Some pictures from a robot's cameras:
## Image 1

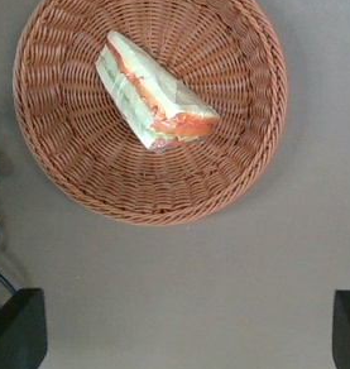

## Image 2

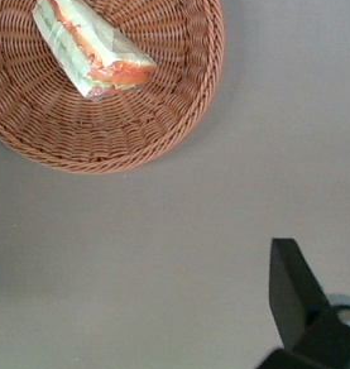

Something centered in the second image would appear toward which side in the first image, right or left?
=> right
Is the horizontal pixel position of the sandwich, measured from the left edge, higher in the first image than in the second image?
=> yes
